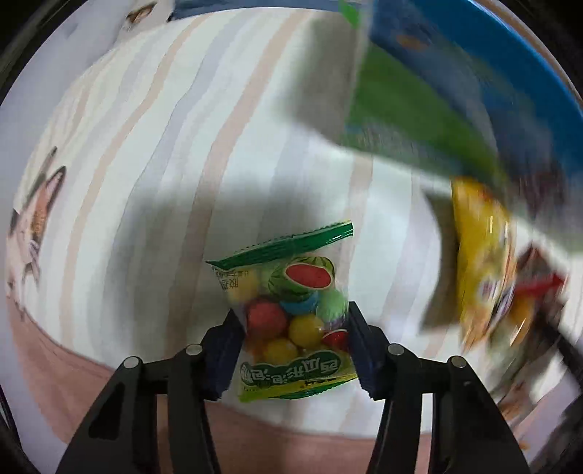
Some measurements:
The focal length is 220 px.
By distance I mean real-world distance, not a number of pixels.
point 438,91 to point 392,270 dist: 9 centimetres
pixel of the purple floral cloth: no purple floral cloth in view
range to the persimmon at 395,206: persimmon not visible
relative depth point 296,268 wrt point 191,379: 3 centimetres
